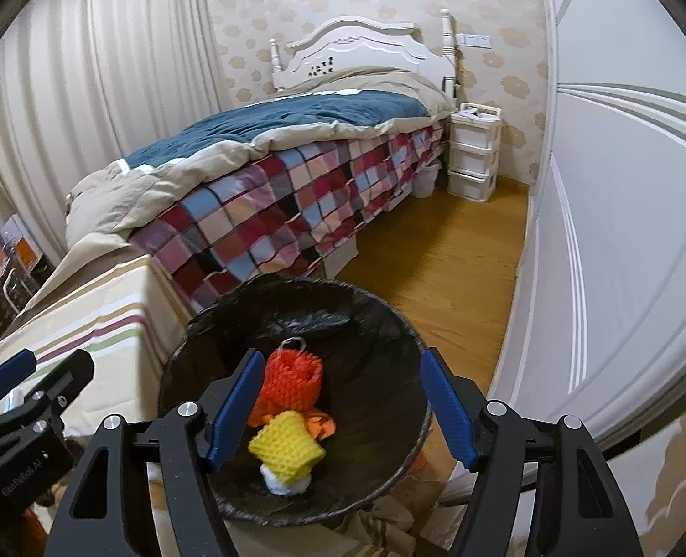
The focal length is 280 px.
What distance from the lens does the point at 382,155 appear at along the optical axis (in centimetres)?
98.1

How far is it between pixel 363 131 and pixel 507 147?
4.271 ft

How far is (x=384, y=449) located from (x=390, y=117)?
1032mm

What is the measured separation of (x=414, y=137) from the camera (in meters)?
1.154

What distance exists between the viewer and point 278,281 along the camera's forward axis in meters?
0.334

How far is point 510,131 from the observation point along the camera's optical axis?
4.623ft

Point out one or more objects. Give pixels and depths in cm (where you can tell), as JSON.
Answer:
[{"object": "orange foam net", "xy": [293, 383]}, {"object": "black-lined bin", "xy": [388, 335], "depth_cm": 28.4}, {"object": "yellow foam net", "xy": [286, 446]}]

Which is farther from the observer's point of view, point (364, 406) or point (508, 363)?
point (508, 363)

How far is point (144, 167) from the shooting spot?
551 millimetres

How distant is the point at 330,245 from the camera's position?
86.4cm

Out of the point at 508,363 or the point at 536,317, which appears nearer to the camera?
the point at 536,317

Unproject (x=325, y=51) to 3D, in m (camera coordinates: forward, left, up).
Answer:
(1.655, 0.137, 1.767)

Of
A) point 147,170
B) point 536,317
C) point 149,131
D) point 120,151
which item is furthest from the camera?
point 149,131

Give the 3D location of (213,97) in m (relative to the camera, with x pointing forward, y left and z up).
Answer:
(1.830, 1.090, 1.535)

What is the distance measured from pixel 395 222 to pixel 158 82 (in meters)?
2.025

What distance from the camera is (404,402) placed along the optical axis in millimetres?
232

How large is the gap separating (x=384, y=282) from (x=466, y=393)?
1.056 meters

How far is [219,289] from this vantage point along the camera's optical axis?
1.852 ft
